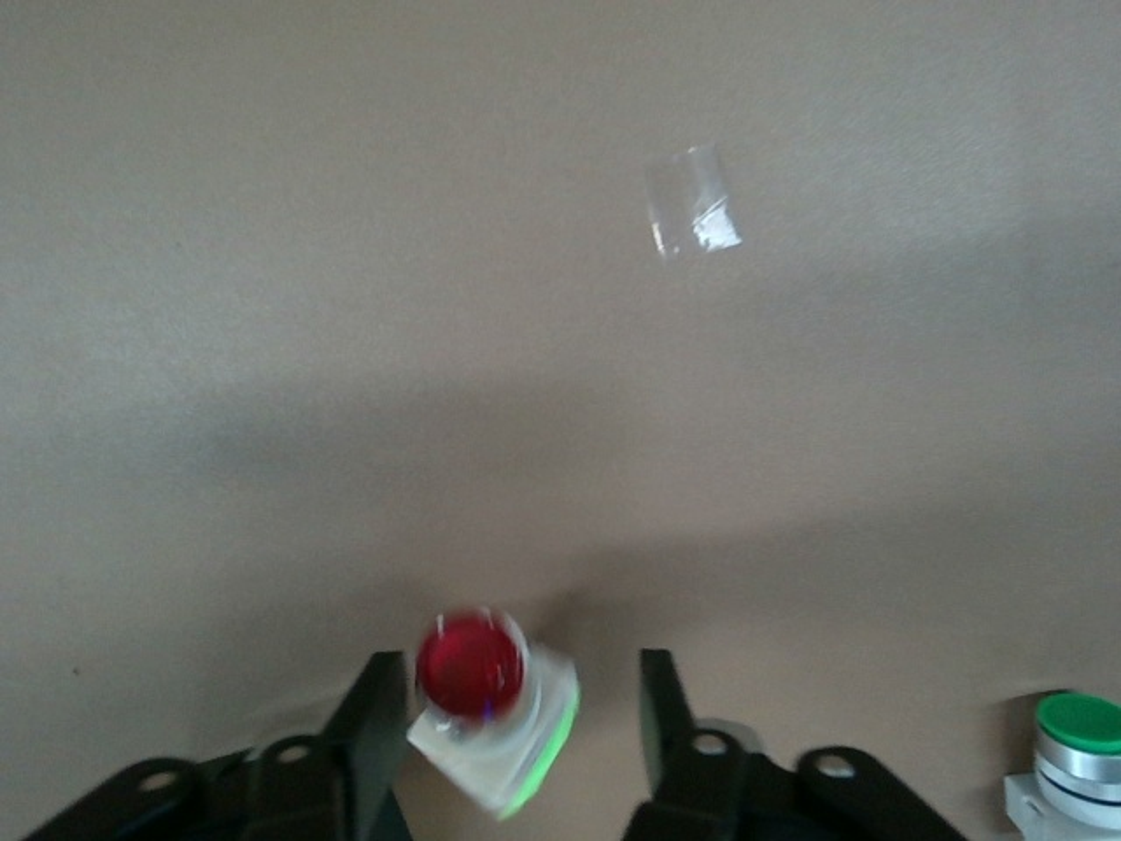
width of the red-capped button seen at (472, 670) ... 2.8 centimetres.
